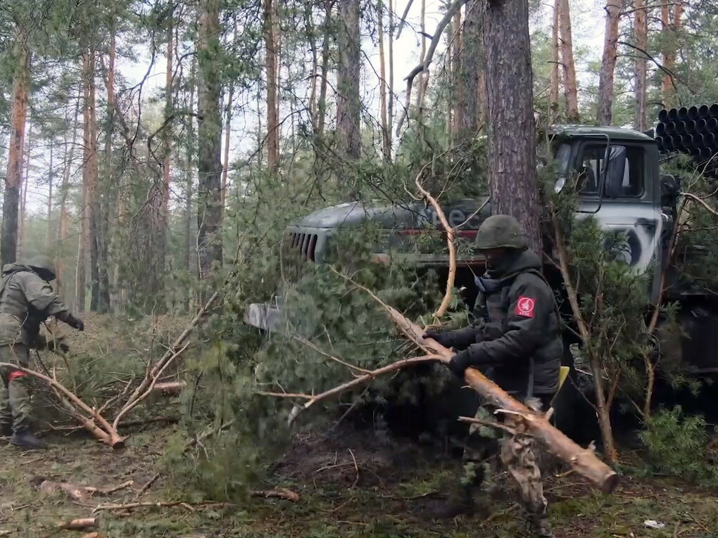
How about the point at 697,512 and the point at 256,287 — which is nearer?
the point at 697,512

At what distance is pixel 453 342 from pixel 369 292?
612 millimetres

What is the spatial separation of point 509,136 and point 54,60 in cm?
507

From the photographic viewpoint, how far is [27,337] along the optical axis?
19.8 feet

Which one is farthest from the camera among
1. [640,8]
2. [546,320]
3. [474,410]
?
[640,8]

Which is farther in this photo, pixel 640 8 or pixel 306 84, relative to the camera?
pixel 640 8

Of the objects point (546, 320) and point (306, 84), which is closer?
point (546, 320)

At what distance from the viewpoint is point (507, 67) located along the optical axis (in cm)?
522

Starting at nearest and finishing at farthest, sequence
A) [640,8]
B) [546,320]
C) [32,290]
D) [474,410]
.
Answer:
[546,320] → [474,410] → [32,290] → [640,8]

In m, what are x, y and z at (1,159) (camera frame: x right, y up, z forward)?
(-22.21, 6.78, 43.95)

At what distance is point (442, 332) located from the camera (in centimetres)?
430

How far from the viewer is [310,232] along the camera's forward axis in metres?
5.41

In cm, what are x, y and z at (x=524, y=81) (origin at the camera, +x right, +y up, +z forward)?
(122, 139, 523)

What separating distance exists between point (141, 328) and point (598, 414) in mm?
3786

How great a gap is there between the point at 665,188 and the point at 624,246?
1.23 m

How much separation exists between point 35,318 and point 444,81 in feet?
14.9

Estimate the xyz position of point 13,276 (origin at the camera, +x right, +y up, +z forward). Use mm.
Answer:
(-2953, -66, 6045)

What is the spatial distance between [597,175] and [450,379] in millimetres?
2351

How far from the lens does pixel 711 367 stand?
653 centimetres

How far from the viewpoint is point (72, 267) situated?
38.0 m

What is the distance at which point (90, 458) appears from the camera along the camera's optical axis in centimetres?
539

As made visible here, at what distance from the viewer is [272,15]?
6451mm

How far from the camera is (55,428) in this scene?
5.86m
